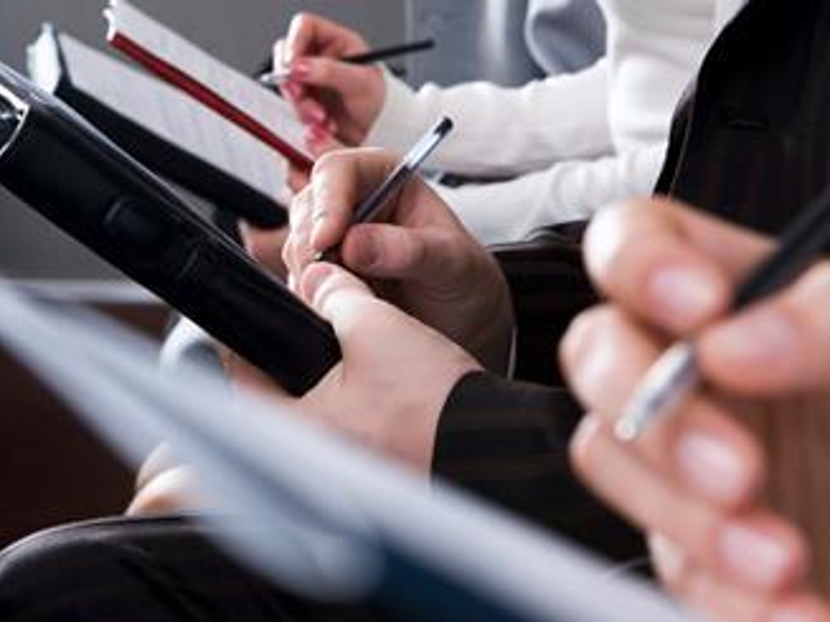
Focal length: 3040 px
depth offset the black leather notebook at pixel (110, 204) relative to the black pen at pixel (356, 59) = -3.0 ft
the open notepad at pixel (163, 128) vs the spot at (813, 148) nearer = the spot at (813, 148)
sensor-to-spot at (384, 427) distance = 4.2 ft
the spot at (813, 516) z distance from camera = 3.2 ft
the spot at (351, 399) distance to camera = 4.2 ft
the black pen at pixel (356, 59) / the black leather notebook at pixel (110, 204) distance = 3.1 ft
